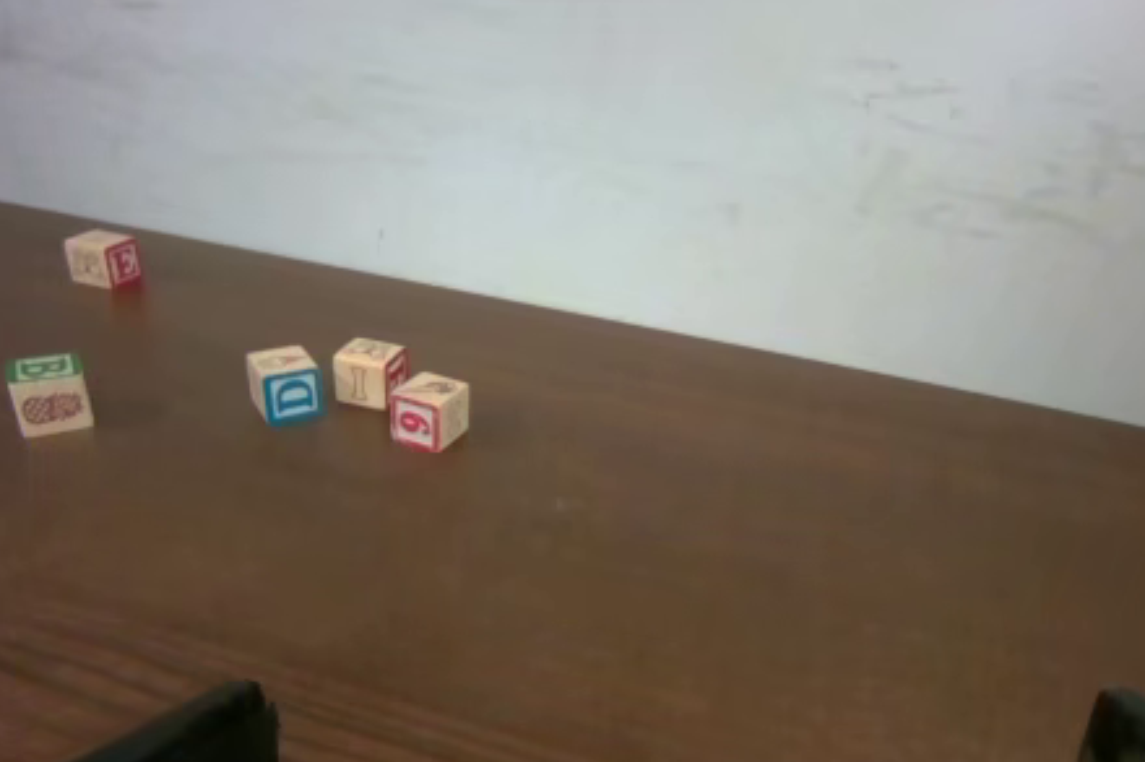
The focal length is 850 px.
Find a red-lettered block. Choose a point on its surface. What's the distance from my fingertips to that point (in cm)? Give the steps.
Where the fingertips would meet: pixel (672, 729), depth ~ 9.5 cm
Red-lettered block: pixel (430, 399), depth ~ 44.7 cm
Forward = object depth - fingertip depth = 44.7 - 9.5 = 35.2 cm
Right of the fingertips ~ -12.9 cm
Down from the fingertips ~ -4.5 cm
Distance = sqrt(forward**2 + right**2 + down**2) = sqrt(35.2**2 + (-12.9)**2 + (-4.5)**2) = 37.8 cm
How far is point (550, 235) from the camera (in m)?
0.632
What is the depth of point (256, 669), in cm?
31.3
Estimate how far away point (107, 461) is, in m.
0.411
